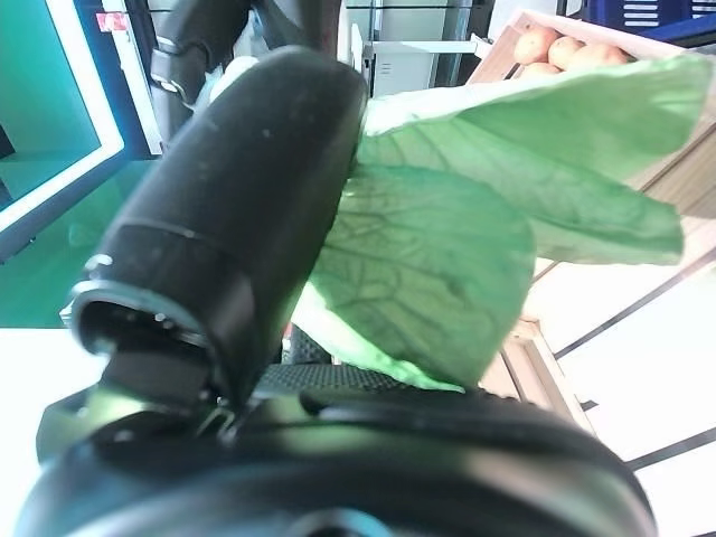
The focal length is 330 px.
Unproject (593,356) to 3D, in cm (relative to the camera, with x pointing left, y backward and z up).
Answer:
(-27.9, -35.5, -9.1)

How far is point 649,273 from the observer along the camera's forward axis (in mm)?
336

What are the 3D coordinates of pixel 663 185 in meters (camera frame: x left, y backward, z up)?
(-0.320, -0.317, 0.080)

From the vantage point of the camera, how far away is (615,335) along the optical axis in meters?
0.343

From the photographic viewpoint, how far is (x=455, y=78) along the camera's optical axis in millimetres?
1407

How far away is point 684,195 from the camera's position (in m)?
0.319

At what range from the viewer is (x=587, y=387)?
34.8cm

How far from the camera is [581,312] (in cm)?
38.1

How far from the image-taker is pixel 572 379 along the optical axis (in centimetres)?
36.1

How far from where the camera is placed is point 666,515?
0.871ft

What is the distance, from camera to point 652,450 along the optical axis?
291mm

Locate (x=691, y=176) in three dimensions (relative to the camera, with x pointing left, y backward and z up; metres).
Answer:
(-0.339, -0.308, 0.087)
